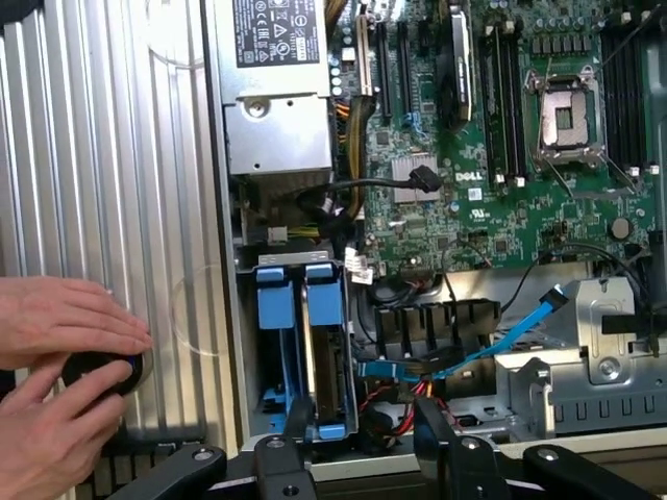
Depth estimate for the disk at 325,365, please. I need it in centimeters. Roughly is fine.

Looking through the camera, the disk at 325,365 is about 27 cm away.

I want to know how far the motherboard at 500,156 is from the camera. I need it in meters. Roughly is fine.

The motherboard at 500,156 is at a depth of 0.39 m.

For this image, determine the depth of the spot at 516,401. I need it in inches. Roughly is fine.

The spot at 516,401 is at a depth of 13 in.

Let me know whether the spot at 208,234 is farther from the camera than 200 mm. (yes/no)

Yes

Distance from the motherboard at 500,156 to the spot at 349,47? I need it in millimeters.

The segment joining the spot at 349,47 and the motherboard at 500,156 has a length of 179 mm.

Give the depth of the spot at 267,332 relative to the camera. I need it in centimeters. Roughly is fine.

Seen from the camera, the spot at 267,332 lies at a depth of 30 cm.

